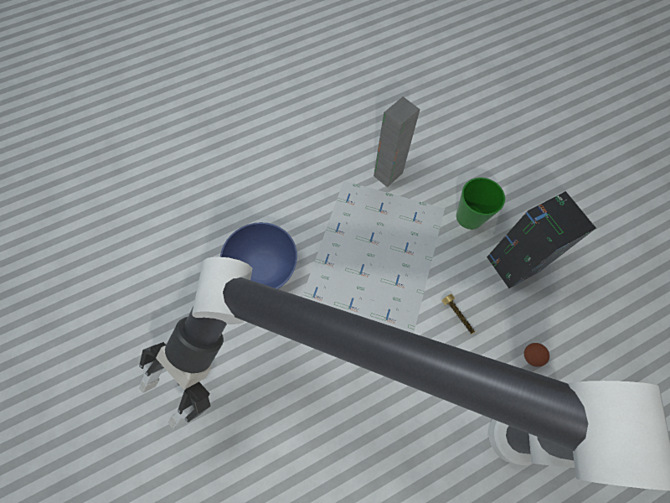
What depth would a depth sensor at the camera report for the cup at pixel (480, 201)? 33.2 inches
What's the depth of the surface at (414, 329) in this frame? 30.4 inches
Need depth of the bolt at pixel (457, 312) from the camera. 30.3 inches
Can you tell how far the box at pixel (395, 140) is from the camera? 29.3 inches
Next: the surface at (641, 142) or the surface at (320, 324), which is closer to the camera? the surface at (320, 324)
What distance is the surface at (342, 251) from the camera at? 32.6 inches
